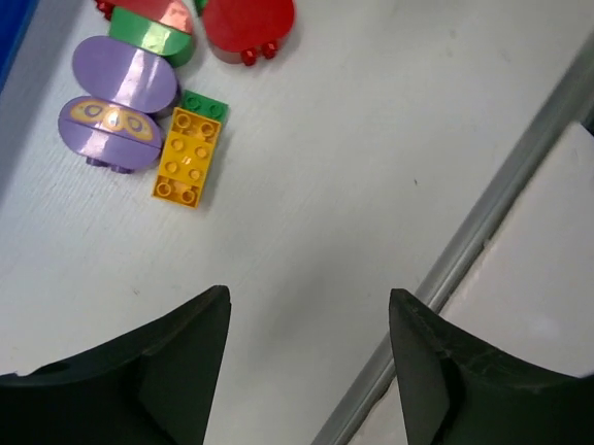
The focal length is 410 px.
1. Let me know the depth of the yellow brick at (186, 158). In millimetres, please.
278 millimetres
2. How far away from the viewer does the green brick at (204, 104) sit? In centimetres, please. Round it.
29 centimetres
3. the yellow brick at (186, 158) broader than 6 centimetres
no
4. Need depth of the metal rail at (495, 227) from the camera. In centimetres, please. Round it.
37 centimetres
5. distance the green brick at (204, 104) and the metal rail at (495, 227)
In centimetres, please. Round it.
27 centimetres
